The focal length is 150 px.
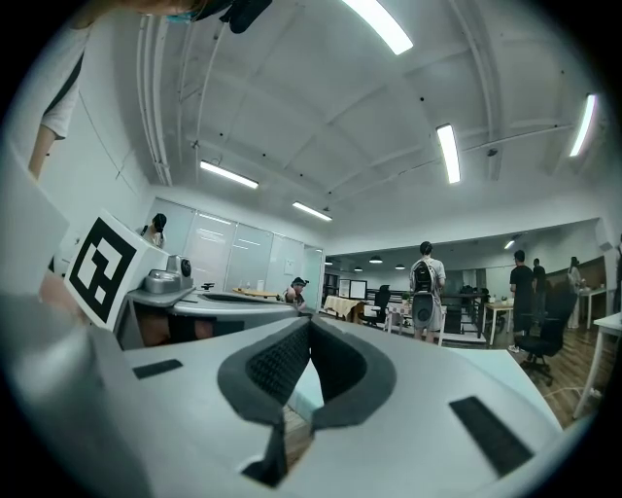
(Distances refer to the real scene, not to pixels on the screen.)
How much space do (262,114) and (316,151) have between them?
131.9cm

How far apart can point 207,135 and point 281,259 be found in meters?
3.708

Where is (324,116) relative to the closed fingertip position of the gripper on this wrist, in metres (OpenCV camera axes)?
(0.259, -2.323, 1.931)

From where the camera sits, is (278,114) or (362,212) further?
(362,212)

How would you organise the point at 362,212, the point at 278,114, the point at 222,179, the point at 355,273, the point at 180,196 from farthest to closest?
1. the point at 355,273
2. the point at 362,212
3. the point at 222,179
4. the point at 180,196
5. the point at 278,114

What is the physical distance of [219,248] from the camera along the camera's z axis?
3.351 m

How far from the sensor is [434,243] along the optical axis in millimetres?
2796

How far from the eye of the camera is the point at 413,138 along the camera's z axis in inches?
80.25

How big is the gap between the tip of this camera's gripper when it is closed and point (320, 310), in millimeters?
5443

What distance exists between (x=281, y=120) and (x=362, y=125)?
1.479m

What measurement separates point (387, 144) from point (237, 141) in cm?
313.7

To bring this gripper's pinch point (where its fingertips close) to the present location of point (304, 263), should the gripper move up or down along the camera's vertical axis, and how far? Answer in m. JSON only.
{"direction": "down", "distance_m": 0.490}

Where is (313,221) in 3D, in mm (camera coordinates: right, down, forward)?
(143, -972, 5389)

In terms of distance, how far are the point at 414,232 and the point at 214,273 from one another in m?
5.051

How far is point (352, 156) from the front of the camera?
9.380 feet

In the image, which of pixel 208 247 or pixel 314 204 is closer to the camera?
pixel 208 247

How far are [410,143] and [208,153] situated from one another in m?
4.429

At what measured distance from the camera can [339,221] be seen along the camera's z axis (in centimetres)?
529.7

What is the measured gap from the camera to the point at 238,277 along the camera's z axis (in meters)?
3.543

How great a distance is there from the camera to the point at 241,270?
3.617 meters

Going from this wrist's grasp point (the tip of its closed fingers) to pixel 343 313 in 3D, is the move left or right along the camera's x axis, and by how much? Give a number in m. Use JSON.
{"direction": "right", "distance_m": 0.800}

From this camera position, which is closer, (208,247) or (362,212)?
(208,247)

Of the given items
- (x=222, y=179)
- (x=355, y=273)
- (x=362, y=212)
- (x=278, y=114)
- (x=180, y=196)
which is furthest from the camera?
(x=355, y=273)

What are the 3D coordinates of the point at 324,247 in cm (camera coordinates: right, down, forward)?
(55.4, 0.3, 556.0)

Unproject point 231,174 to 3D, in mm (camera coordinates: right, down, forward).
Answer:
(-1549, -1453, 2557)

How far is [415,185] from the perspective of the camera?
321.2 centimetres

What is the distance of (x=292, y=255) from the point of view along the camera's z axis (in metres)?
4.659
